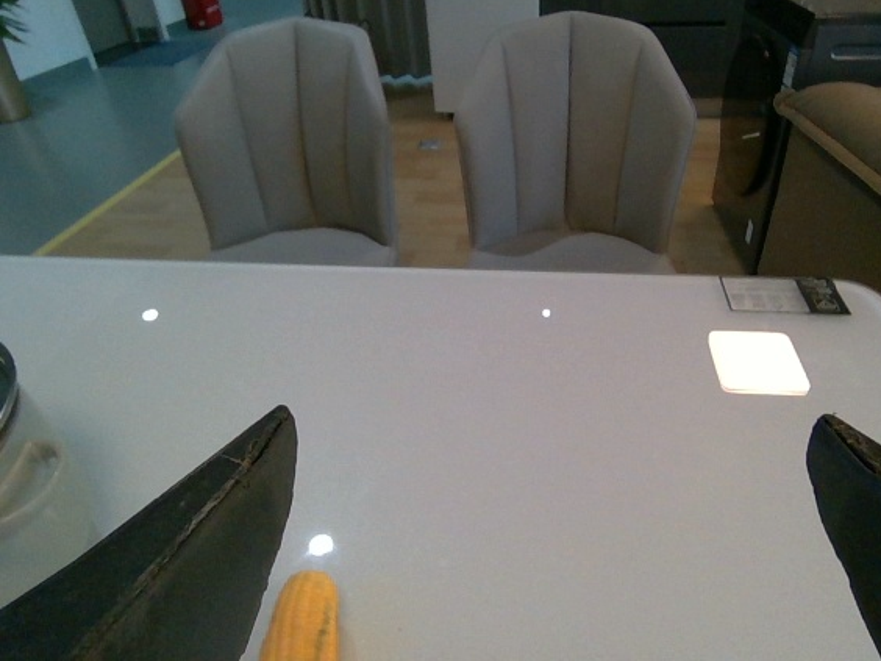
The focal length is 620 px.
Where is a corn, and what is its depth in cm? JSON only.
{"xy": [303, 621], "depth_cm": 37.5}
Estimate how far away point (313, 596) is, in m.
0.393
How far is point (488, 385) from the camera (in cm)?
63.9
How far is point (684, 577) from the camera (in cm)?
45.4
